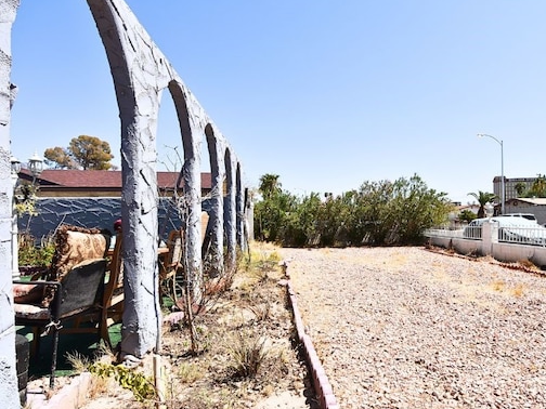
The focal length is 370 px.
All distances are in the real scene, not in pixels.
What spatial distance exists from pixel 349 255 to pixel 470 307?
915 centimetres

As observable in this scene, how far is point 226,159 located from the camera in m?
9.37

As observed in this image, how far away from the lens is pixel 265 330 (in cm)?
456

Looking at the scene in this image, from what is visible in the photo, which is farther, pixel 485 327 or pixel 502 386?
pixel 485 327

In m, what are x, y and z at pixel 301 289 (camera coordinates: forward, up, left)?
(7.45, -1.75, -0.60)

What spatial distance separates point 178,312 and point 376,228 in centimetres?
1698

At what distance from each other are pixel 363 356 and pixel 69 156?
162 ft

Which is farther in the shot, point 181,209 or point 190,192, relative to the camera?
point 190,192

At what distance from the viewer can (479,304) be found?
20.5 ft

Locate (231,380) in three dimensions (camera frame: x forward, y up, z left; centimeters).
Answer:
(325, -157, 37)

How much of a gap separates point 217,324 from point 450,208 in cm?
1889

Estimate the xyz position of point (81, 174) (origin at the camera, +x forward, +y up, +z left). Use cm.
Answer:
(2452, 185, 1216)

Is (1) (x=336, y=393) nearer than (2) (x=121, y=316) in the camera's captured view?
Yes

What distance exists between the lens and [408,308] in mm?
6036

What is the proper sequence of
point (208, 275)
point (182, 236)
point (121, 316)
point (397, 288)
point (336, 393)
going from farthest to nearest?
1. point (397, 288)
2. point (208, 275)
3. point (182, 236)
4. point (121, 316)
5. point (336, 393)

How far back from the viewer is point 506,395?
9.89 ft

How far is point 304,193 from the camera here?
21184 mm

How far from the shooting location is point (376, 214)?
20415 millimetres

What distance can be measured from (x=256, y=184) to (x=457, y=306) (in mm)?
16875

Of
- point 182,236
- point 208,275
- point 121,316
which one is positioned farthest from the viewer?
point 208,275

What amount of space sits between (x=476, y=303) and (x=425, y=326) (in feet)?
6.42

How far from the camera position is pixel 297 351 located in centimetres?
395

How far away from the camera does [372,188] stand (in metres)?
21.1
